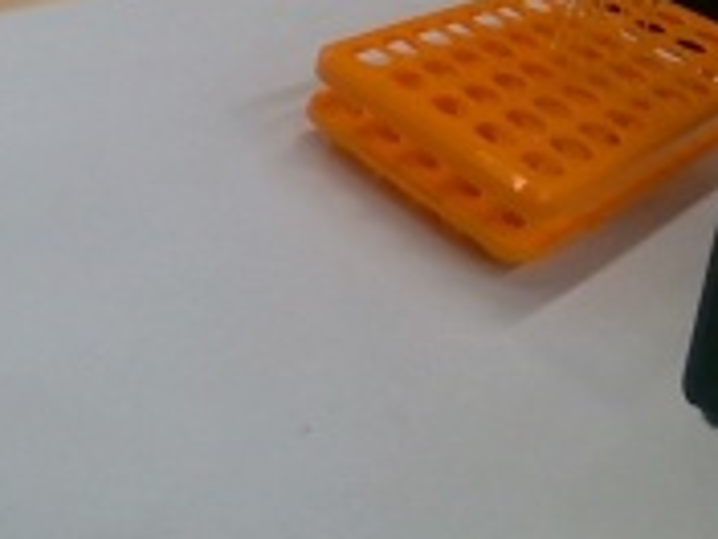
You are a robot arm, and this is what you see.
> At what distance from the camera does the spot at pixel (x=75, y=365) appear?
28.1 cm
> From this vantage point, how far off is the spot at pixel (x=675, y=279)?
41.7 cm
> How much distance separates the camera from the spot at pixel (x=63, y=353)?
28.3 cm
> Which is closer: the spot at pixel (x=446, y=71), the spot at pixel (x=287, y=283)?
the spot at pixel (x=287, y=283)
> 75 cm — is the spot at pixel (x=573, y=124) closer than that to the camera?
yes
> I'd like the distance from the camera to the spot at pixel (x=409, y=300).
35.6 cm
